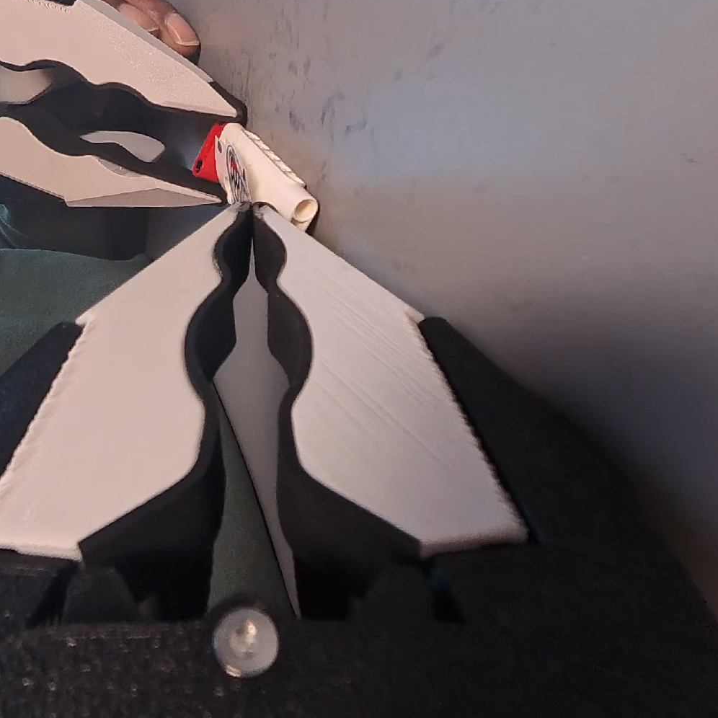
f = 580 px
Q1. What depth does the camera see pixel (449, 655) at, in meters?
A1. 0.06

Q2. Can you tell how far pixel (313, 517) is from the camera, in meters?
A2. 0.07

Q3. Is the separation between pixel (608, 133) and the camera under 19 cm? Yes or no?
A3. Yes.

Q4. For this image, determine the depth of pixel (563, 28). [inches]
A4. 3

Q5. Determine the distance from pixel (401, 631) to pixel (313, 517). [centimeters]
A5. 2

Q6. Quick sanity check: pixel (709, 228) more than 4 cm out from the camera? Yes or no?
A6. Yes.

